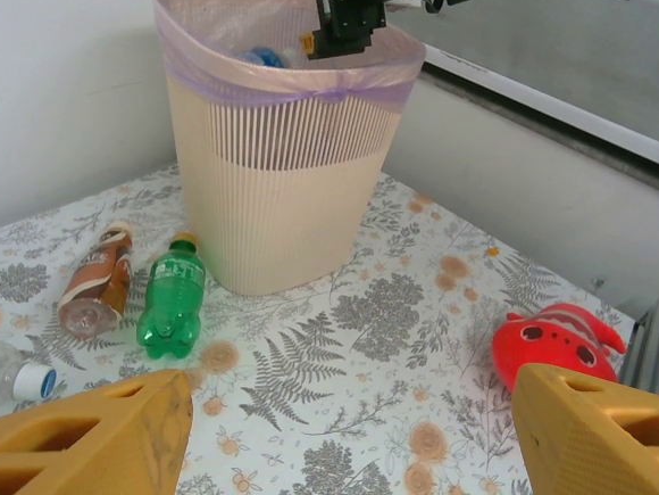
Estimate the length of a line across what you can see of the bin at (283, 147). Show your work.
Actual span ≈ 23.7 cm
Edge pixels: (177, 146), (401, 110)
Span in pixels = √((401 − 177)² + (146 − 110)²) = 227 px
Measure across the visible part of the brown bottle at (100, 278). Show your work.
Actual span ≈ 5.6 cm
Edge pixels: (78, 267), (128, 293)
Span in pixels = √((128 − 78)² + (293 − 267)²) = 56 px
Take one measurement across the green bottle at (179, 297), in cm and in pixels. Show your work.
Actual span ≈ 5.8 cm
Edge pixels: (147, 289), (201, 303)
Span in pixels = √((201 − 147)² + (303 − 289)²) = 56 px
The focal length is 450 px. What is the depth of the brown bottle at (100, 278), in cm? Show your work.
Distance = focal length × actual span ÷ span in pixels = 450 × 5.6 ÷ 56 = 45.0 cm
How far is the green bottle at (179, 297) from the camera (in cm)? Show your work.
Distance = focal length × actual span ÷ span in pixels = 450 × 5.8 ÷ 56 = 46.6 cm
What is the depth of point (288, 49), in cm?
58.5
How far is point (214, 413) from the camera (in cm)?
43.7
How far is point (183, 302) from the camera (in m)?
0.466
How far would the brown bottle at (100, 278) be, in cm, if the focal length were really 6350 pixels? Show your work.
Distance = focal length × actual span ÷ span in pixels = 6350 × 5.6 ÷ 56 = 635.0 cm
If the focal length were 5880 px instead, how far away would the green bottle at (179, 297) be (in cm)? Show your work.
Distance = focal length × actual span ÷ span in pixels = 5880 × 5.8 ÷ 56 = 609.0 cm
